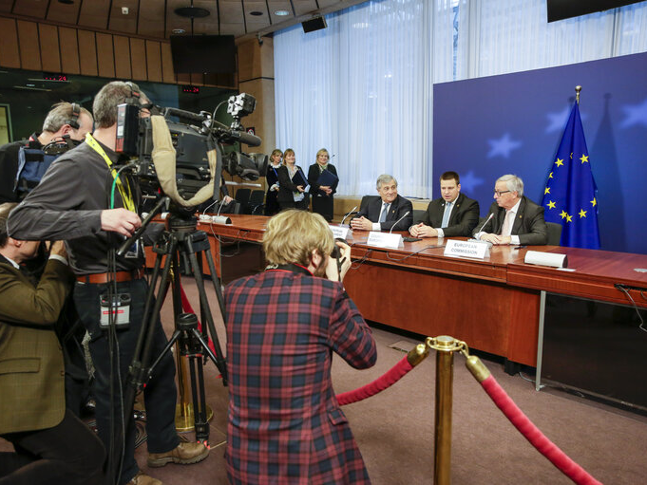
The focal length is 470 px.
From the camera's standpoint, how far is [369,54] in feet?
20.1

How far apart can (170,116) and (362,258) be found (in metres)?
1.98

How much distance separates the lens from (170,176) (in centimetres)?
134

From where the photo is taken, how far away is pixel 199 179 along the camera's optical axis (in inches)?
57.9

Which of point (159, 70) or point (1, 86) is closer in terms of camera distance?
point (1, 86)

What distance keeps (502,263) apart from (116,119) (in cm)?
201

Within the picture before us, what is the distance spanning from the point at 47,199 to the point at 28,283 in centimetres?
30

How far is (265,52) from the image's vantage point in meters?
7.51

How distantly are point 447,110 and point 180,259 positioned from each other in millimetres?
4236

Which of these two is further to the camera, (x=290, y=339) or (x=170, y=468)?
(x=170, y=468)

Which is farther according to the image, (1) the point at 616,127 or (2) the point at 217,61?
(2) the point at 217,61

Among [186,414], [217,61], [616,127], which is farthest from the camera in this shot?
[217,61]

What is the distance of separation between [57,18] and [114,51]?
85cm

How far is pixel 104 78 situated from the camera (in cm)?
678

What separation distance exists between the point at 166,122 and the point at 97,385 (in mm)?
898

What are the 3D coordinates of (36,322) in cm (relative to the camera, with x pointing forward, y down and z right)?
(139, 24, -87)

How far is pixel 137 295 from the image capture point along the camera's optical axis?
158 centimetres

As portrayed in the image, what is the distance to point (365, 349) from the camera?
1128mm

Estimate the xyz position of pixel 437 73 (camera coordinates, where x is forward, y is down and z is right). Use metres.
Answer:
(5.48, -1.97, 1.33)

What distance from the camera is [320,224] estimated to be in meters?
1.23

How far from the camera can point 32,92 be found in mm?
6221

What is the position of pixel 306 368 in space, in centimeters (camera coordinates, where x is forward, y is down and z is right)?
(104, 28, -4)

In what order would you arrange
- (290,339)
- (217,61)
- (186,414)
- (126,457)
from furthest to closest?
(217,61) > (186,414) > (126,457) > (290,339)
